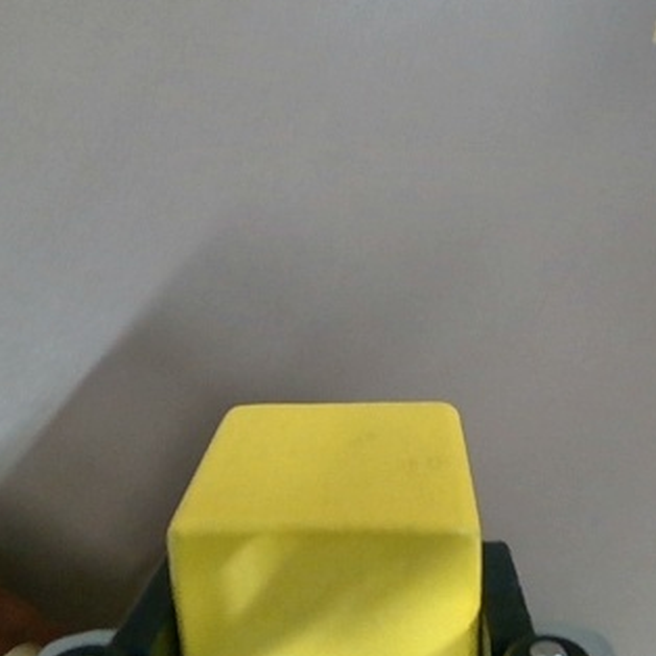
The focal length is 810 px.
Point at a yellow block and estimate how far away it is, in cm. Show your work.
Location: (326, 537)
Edges: (176, 590), (479, 590)
Size in pixels = 479 - 176 = 303 px
Real size ≈ 4.7 cm
Depth = focal length · real size / size in pixels = 810 · 4.7 / 303 = 12.6 cm
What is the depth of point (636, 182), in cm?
42.2
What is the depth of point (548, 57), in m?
0.406
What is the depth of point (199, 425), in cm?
44.6
